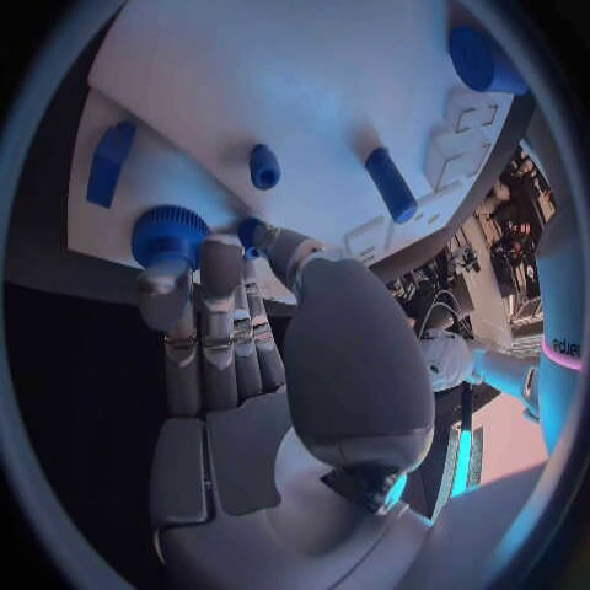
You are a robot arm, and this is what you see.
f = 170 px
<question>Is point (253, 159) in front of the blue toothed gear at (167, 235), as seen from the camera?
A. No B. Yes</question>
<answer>B. Yes</answer>
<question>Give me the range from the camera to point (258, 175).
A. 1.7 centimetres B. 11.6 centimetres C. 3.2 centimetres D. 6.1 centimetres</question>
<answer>D. 6.1 centimetres</answer>
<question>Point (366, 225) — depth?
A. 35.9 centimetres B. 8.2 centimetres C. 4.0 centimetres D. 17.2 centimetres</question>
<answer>D. 17.2 centimetres</answer>
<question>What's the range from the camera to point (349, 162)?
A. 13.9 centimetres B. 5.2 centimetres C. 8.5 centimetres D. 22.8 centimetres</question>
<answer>C. 8.5 centimetres</answer>
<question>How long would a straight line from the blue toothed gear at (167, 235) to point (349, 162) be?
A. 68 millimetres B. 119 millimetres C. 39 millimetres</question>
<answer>B. 119 millimetres</answer>
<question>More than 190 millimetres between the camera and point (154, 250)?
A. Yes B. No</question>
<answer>B. No</answer>
